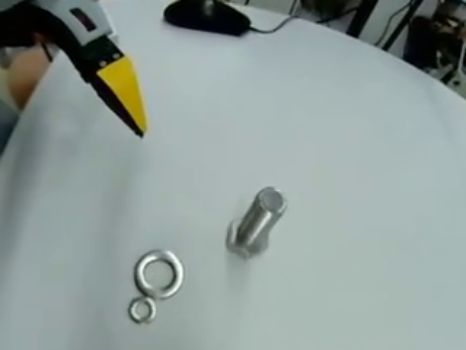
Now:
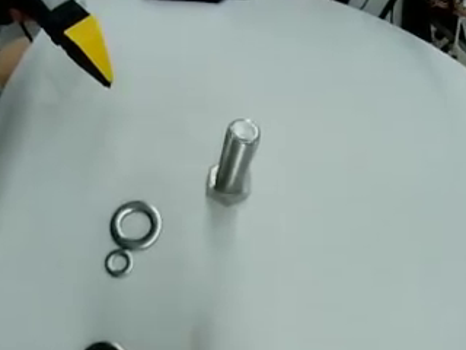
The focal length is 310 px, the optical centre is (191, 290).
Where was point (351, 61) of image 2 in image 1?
[366, 106]
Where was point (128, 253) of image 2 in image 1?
[151, 301]
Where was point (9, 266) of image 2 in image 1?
[31, 302]
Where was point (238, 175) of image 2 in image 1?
[259, 235]
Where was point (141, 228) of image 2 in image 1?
[164, 277]
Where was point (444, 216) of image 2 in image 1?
[442, 265]
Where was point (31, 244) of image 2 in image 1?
[53, 283]
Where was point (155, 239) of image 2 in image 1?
[177, 289]
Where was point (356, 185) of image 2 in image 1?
[363, 239]
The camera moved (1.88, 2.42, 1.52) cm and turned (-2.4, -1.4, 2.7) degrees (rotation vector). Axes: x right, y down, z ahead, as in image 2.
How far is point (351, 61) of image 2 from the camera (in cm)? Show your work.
In image 1: (366, 106)
Lens distortion: too large to triangulate
Depth by eye ≈ 25.1 cm
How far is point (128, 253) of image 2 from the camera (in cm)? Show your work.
In image 1: (151, 301)
Lens distortion: small
Without the rotation = (151, 301) rotated by (2.4, 1.4, -2.7) degrees = (159, 290)
Disparity in y = 290 − 253 = 37 px
Pixels from centre = 290 − 290 = 0 px
Depth = (focal length × move down − pixels from centre × move ahead) / disparity = (310 × 2.42 − 0 × 1.52) / 37 = (750.2 − 0) / 37 = 750.2 / 37 = 20.3 cm
